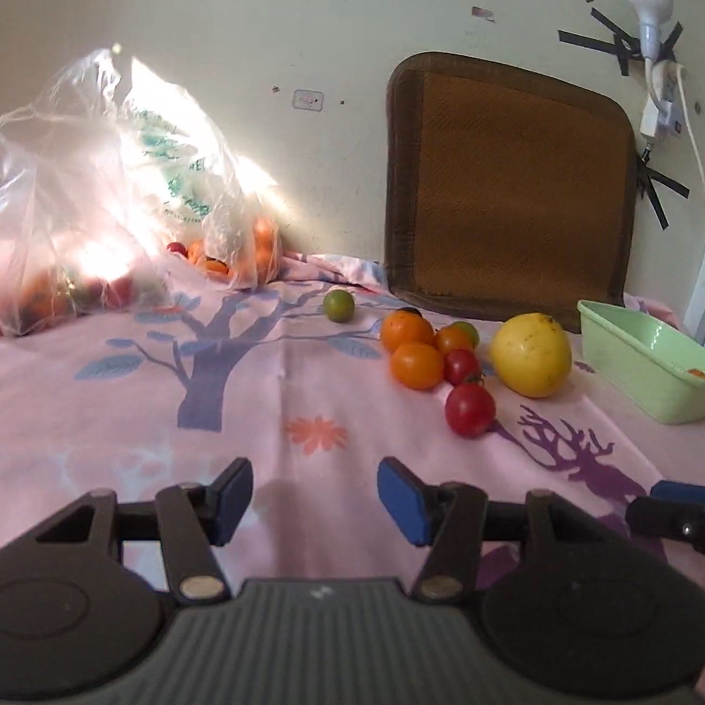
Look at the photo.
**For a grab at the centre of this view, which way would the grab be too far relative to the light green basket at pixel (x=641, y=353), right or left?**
Left.

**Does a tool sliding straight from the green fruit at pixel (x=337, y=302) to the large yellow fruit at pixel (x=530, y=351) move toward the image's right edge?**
Yes.

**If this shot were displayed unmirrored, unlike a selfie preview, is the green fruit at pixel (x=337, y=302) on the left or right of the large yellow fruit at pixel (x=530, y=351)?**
Left.

